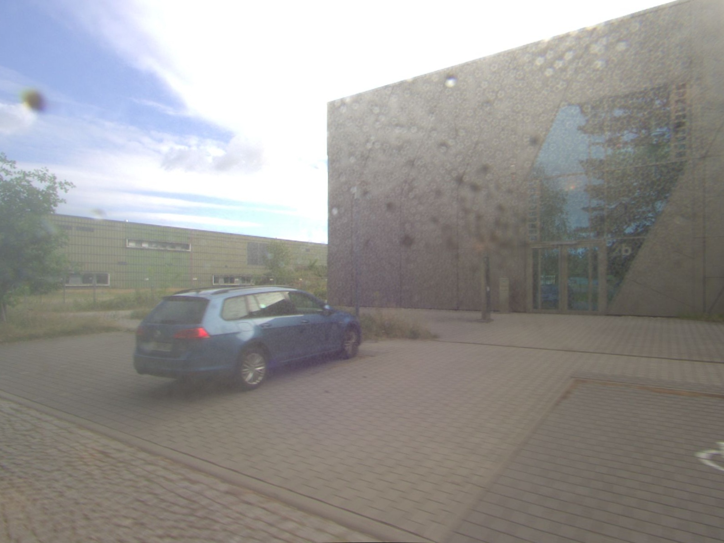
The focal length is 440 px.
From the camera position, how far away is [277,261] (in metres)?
70.2

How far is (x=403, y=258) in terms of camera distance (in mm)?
19931

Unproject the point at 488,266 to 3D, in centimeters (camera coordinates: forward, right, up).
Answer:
(1447, 417, 16)

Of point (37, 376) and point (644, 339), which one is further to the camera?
point (644, 339)

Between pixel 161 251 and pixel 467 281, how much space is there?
65484mm

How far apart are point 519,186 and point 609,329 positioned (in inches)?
270

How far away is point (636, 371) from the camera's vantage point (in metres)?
7.07

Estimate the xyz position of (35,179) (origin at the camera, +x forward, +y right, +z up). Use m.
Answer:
(14.60, -10.50, 2.84)

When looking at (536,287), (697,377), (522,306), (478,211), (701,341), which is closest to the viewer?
(697,377)

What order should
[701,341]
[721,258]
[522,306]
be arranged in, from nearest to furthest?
[701,341]
[721,258]
[522,306]

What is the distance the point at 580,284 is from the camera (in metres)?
18.0

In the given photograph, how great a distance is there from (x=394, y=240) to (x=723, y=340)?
12660mm

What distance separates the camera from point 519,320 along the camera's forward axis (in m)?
14.6

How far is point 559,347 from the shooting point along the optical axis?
9.54m

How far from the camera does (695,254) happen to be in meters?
13.9

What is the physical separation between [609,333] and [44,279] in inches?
686

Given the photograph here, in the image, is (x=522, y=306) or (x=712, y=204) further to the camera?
(x=522, y=306)

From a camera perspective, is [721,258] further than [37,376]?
Yes

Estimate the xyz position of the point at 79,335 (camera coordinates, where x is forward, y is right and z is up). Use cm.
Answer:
(1330, -834, -183)

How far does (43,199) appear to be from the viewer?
14629 mm

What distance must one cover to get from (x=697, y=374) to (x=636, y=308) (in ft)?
29.0

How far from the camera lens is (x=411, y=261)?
19.7m

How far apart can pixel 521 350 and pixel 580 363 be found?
5.08ft
